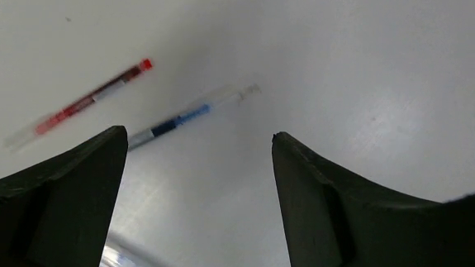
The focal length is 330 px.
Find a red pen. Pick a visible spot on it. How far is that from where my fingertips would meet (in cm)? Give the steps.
Where the fingertips would meet: pixel (197, 136), depth ~ 14.9 cm
Red pen: pixel (49, 121), depth ~ 28.1 cm
Ahead = object depth - fingertip depth = 28.1 - 14.9 = 13.2 cm
Right of the fingertips ~ -13.4 cm
Down from the fingertips ~ 0.2 cm
Distance = sqrt(ahead**2 + right**2 + down**2) = sqrt(13.2**2 + (-13.4)**2 + 0.2**2) = 18.8 cm
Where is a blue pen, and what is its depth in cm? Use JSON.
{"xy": [202, 109], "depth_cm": 29.3}
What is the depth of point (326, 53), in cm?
30.6
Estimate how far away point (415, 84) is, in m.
0.312
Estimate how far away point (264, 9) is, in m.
0.303
